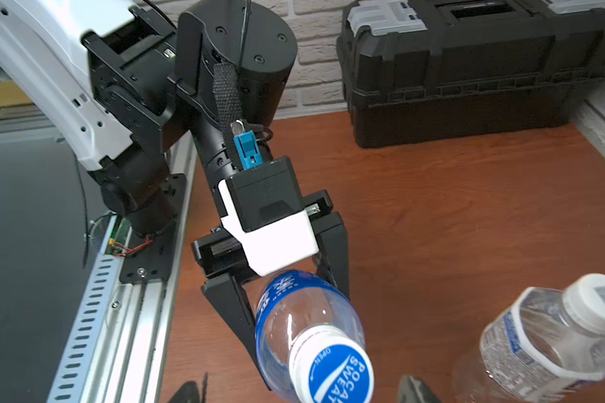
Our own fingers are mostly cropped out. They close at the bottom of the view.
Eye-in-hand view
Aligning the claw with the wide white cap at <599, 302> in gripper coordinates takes 17.2cm right and 4.1cm down.
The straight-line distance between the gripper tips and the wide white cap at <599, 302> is 19.8cm.
